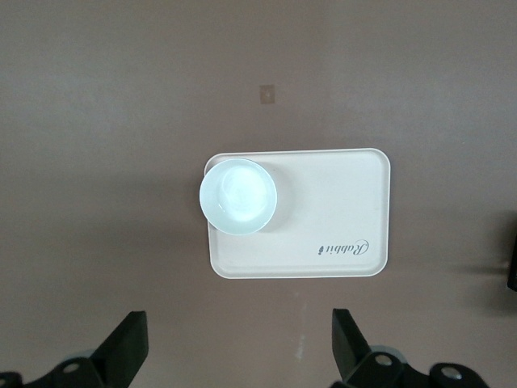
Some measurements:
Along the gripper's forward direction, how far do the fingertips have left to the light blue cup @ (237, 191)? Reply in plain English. The axial distance from the jaws to the light blue cup @ (237, 191) is 360 mm.
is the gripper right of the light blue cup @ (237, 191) Yes.
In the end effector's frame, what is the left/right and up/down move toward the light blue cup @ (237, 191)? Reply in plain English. To center the light blue cup @ (237, 191) on the tool axis, the gripper moves 29 mm to the left and 40 mm up.
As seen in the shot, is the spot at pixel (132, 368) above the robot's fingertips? No.
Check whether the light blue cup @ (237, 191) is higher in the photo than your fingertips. Yes.
